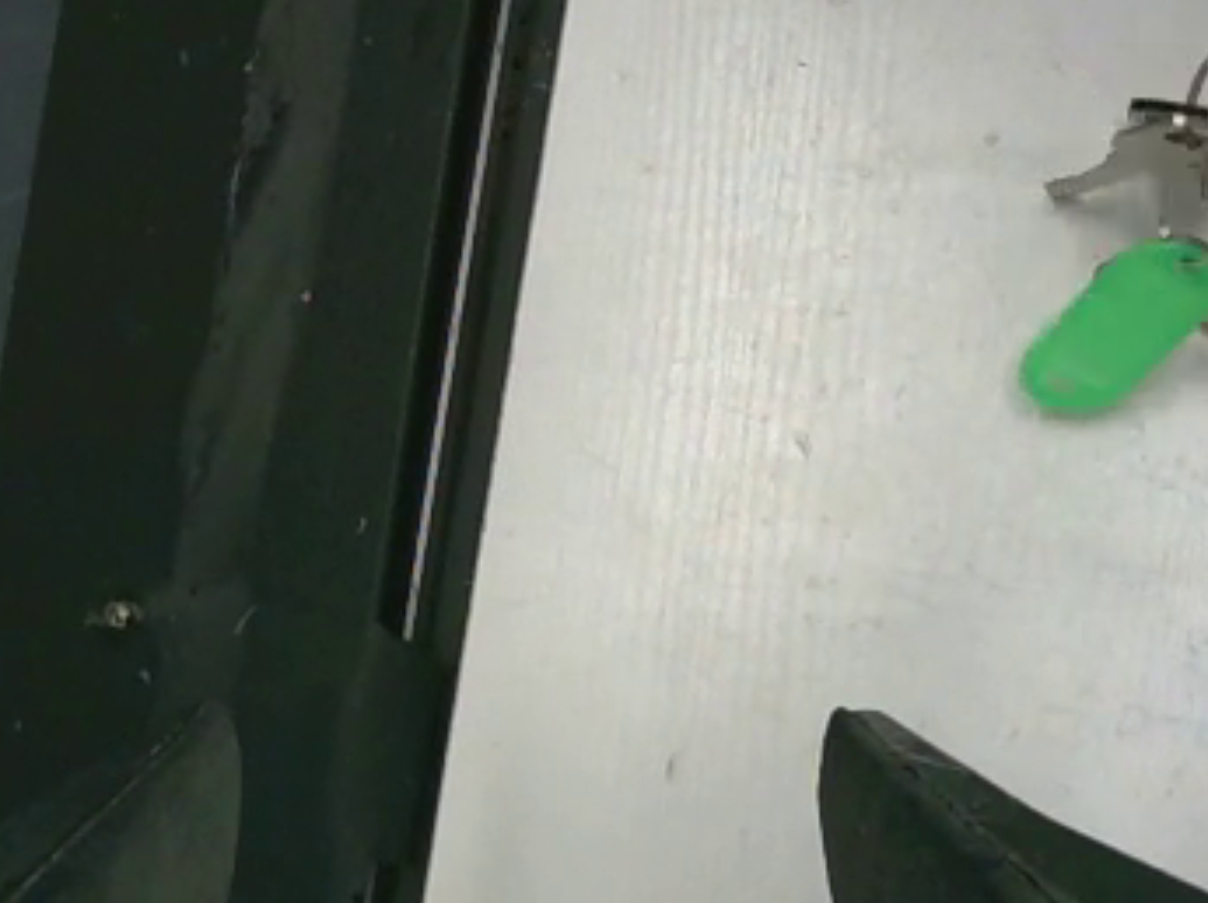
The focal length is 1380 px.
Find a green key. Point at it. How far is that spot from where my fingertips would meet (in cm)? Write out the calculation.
Where the fingertips would meet: at (522, 743), depth ≈ 14.9 cm
Green key: at (1167, 285), depth ≈ 27.6 cm
Forward = object depth - fingertip depth = 27.6 - 14.9 = 12.7 cm
Right of the fingertips ≈ 12.7 cm
Down from the fingertips ≈ -7.6 cm
Straight-line distance = √(forward² + right² + down²) = √(12.7² + 12.7² + (-7.6)²) = 19.5 cm
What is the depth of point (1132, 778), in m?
0.283
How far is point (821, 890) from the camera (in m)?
0.304
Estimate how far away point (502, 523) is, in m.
0.339
